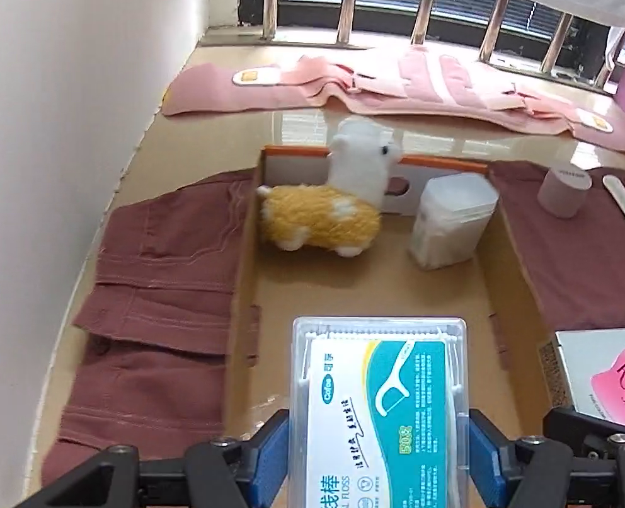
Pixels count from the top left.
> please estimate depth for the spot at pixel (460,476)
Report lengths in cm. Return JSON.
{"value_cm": 12}
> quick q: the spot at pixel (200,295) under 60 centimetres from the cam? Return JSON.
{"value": true}
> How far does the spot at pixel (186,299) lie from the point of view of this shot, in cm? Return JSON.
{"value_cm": 39}
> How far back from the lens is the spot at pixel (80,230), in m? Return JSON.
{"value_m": 0.42}
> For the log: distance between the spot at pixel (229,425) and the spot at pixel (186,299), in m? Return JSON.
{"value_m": 0.16}
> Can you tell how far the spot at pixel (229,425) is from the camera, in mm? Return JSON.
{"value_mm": 260}
